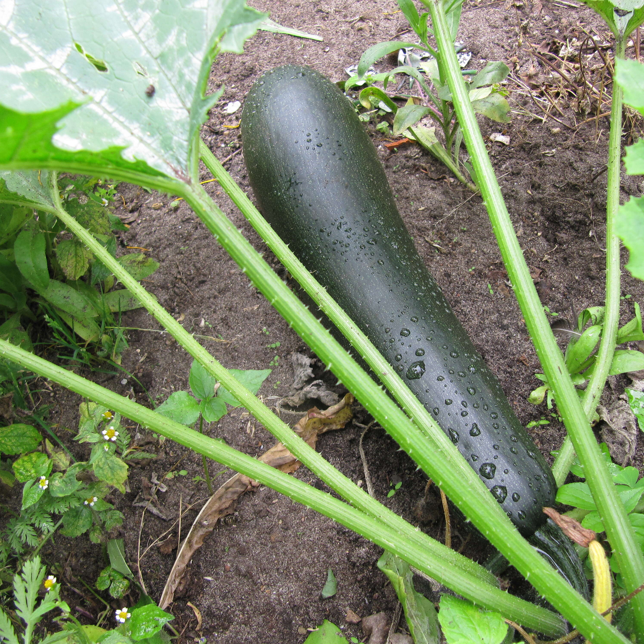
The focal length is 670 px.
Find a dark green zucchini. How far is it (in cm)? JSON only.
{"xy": [382, 275], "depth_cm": 42.5}
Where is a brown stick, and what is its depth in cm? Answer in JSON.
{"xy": [447, 520], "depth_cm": 36.4}
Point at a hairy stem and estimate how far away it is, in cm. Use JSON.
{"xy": [259, 407], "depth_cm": 31.1}
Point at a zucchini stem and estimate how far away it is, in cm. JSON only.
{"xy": [609, 278], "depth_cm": 38.3}
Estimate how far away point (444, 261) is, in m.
0.502
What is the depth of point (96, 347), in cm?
47.5
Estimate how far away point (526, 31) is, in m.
0.613
